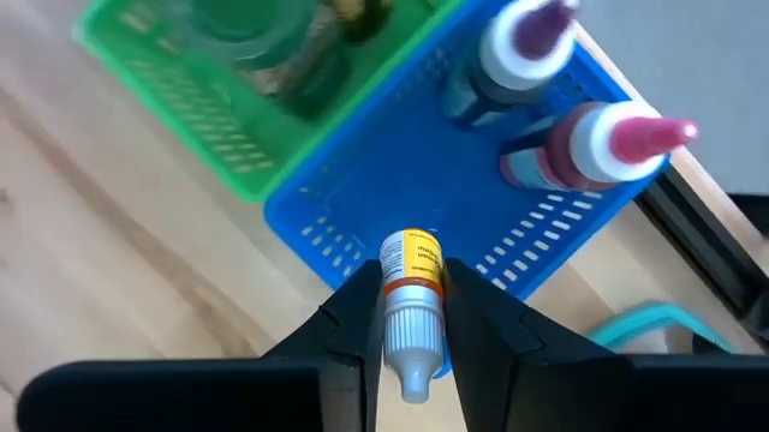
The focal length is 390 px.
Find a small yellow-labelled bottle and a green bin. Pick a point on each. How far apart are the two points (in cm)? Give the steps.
Small yellow-labelled bottle: pixel (412, 294), depth ≈ 9.1 cm
Green bin: pixel (216, 120), depth ≈ 20.7 cm
Gap in the image plane ≈ 11.7 cm
Depth gap = 20.7 - 9.1 = 11.6 cm
Total distance = √(gap in the image plane² + depth gap²) = √(11.7² + 11.6²) = 16.5 cm
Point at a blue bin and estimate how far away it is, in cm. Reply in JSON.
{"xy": [419, 191], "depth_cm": 22.9}
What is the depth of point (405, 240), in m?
0.104
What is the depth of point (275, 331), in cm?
23.6
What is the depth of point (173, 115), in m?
0.172
